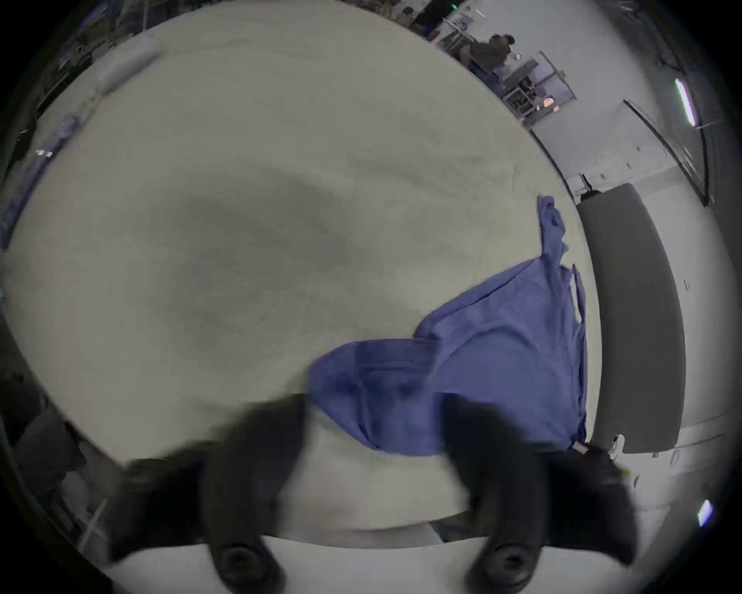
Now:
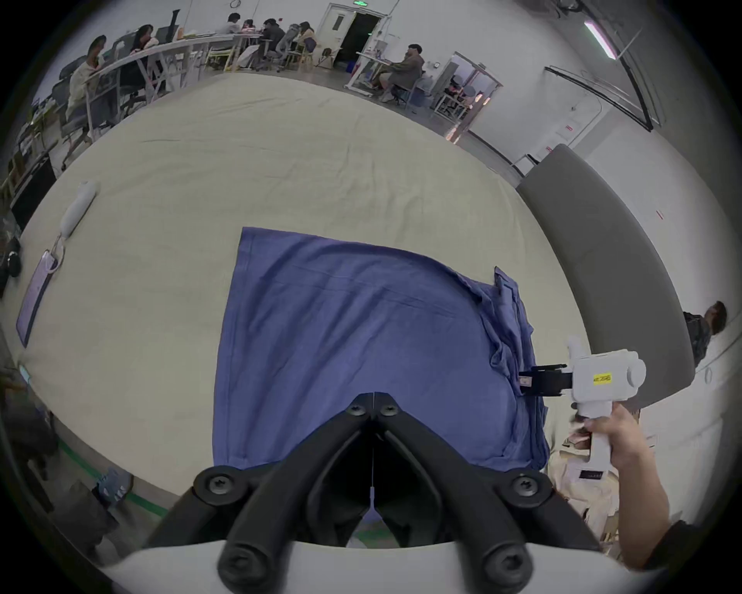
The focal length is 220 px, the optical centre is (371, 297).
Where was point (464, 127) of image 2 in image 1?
[527, 125]
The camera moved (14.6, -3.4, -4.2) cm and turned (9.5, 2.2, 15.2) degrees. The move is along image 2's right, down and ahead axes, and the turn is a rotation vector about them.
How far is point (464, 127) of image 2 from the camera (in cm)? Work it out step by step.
In image 1: (527, 125)
Lens distortion: too large to triangulate
Depth ≈ 506.3 cm
